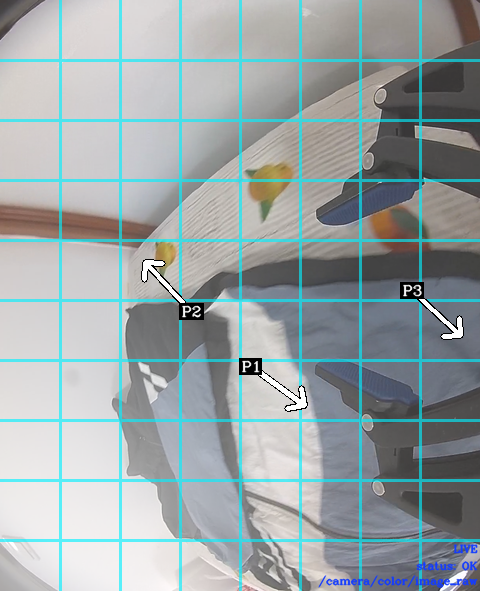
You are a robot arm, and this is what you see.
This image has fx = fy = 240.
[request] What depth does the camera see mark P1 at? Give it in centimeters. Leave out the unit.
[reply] 20.5
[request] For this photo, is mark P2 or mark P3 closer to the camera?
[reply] mark P3
